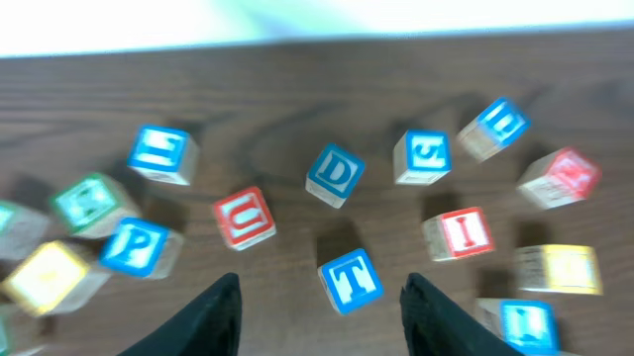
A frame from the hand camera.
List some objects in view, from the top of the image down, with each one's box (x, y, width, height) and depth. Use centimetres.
- blue letter block: [458, 97, 72, 64], 22.8 cm
- blue letter block: [128, 125, 70, 60], 20.6 cm
- blue letter block: [393, 131, 59, 54], 21.6 cm
- blue letter block: [306, 143, 59, 65], 21.1 cm
- red letter block: [517, 147, 84, 63], 22.0 cm
- green letter block: [51, 173, 88, 65], 19.2 cm
- red letter block: [213, 187, 63, 63], 19.9 cm
- green letter block: [0, 201, 50, 59], 19.7 cm
- red letter block: [423, 208, 71, 53], 20.4 cm
- blue letter block: [100, 218, 69, 60], 18.8 cm
- yellow letter block: [2, 241, 108, 75], 17.7 cm
- yellow letter block: [516, 244, 86, 51], 20.2 cm
- blue letter block: [319, 248, 64, 66], 19.1 cm
- blue letter block: [500, 300, 60, 55], 19.1 cm

